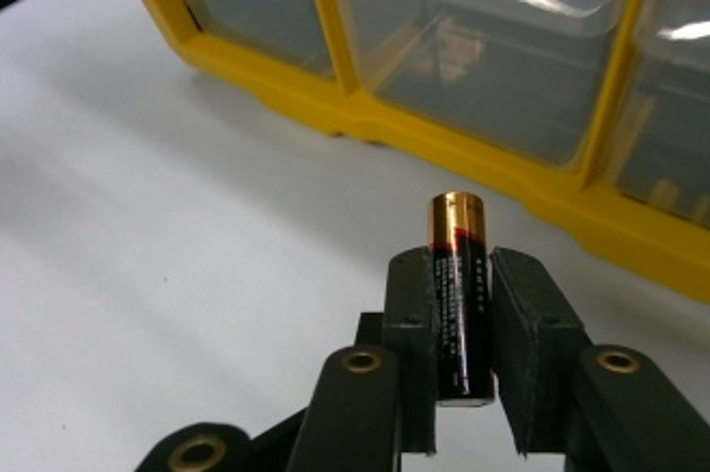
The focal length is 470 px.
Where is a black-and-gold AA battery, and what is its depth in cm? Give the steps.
Location: (456, 207)
Edges: (455, 192), (466, 403)
Size in pixels = sqrt((466 - 455)^2 + (403 - 192)^2) = 211 px
Real size ≈ 4.1 cm
Distance = focal length * real size / size in pixels = 470 * 4.1 / 211 = 9.1 cm
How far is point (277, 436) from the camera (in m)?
0.06
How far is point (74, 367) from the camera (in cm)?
19.2
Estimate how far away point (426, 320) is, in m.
0.07
